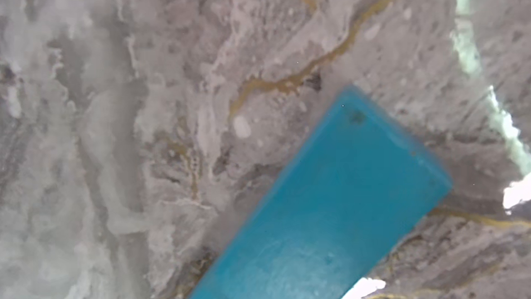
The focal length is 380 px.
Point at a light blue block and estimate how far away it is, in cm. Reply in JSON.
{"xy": [361, 183], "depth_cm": 8.0}
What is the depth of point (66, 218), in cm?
11.2
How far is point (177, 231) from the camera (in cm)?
10.9
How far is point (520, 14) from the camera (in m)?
0.08
